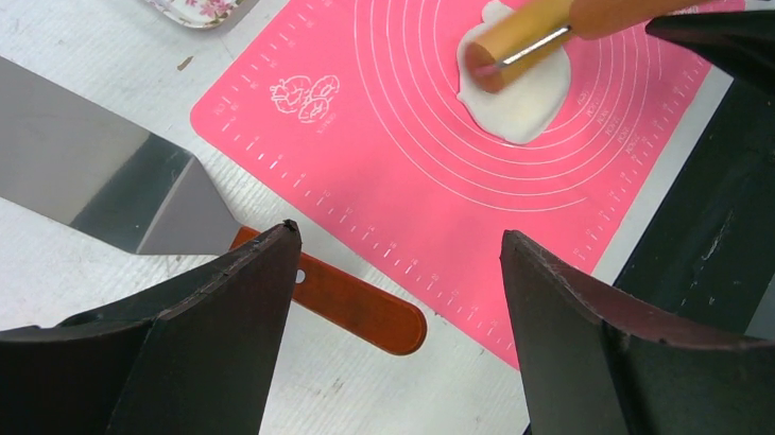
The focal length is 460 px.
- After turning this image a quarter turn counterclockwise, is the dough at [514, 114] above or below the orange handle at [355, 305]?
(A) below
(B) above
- B
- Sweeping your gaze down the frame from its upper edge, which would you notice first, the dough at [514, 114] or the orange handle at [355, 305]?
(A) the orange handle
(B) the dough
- B
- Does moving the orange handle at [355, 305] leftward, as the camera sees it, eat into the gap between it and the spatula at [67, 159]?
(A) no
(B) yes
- B
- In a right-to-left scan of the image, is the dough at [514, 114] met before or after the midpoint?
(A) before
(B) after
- A
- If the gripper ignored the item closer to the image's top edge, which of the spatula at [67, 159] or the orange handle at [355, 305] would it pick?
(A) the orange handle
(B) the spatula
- A
